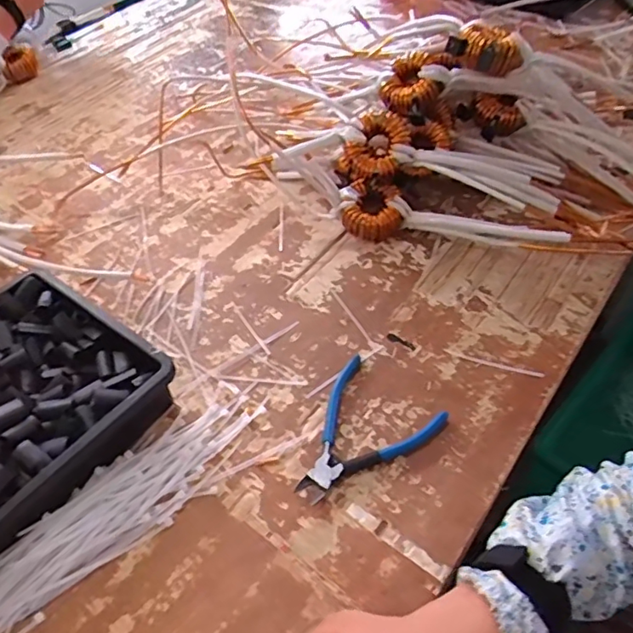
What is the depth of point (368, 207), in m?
0.65
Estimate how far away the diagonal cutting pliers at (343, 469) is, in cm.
49.7
